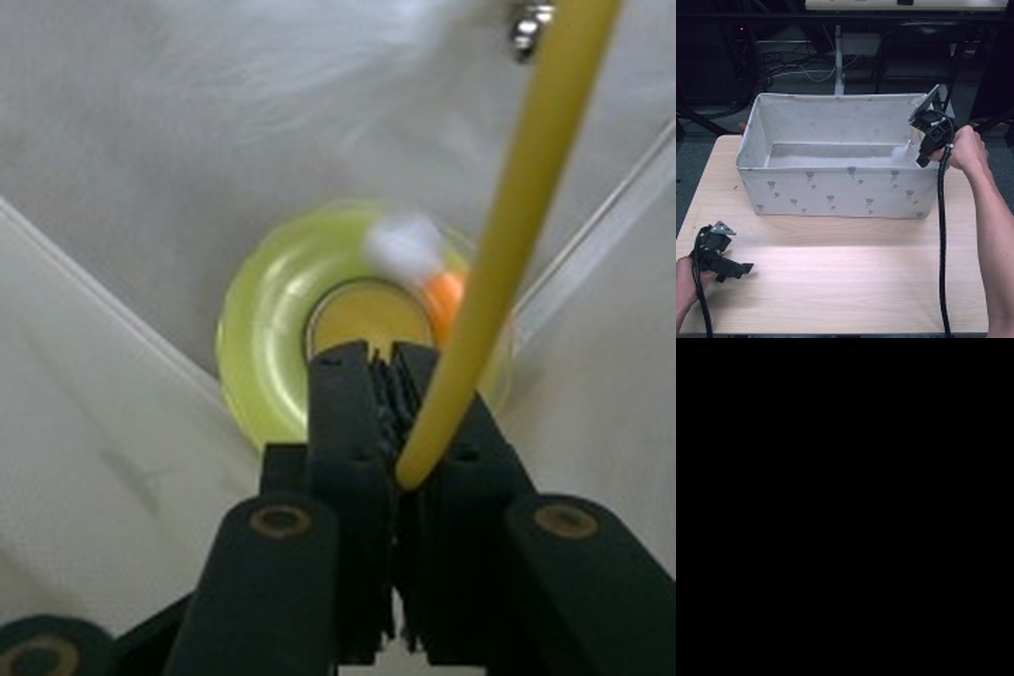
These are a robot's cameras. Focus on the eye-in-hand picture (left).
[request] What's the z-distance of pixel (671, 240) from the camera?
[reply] Estimated at 21.8 centimetres.
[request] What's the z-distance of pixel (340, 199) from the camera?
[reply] Estimated at 26.3 centimetres.
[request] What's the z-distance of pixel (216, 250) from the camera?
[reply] Estimated at 26.5 centimetres.
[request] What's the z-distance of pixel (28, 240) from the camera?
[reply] Estimated at 26.2 centimetres.
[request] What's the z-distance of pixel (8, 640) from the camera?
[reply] Estimated at 5.9 centimetres.
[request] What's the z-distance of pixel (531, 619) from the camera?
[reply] Estimated at 6.6 centimetres.
